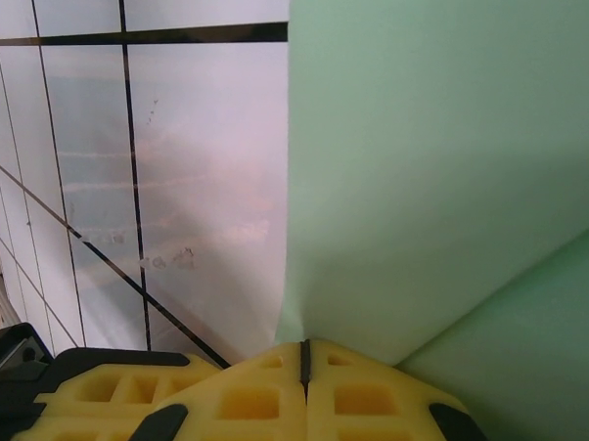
**In three-dimensional space, how far apart are the spot at pixel (x=398, y=403) and the spot at pixel (x=120, y=158)?**
My estimate is 13.7 centimetres.

**From this vantage point, how far off is the spot at pixel (x=274, y=250)?**
Close to 9.8 centimetres.

**Does the spot at pixel (x=166, y=232) fall at a range of less than 26 centimetres from the camera? Yes or no?**
Yes

**Give the depth of the spot at pixel (x=120, y=158) relative to the camera.**
Estimated at 15.4 centimetres.

**Find the distance between the spot at pixel (x=436, y=310) and the camera.**
Its depth is about 6.8 centimetres.

**how far away is the spot at pixel (x=166, y=232) from the spot at pixel (x=436, y=310)**
Around 10.1 centimetres.

**How far is it from the spot at pixel (x=445, y=245) over to the spot at pixel (x=274, y=250)?**
My estimate is 4.6 centimetres.

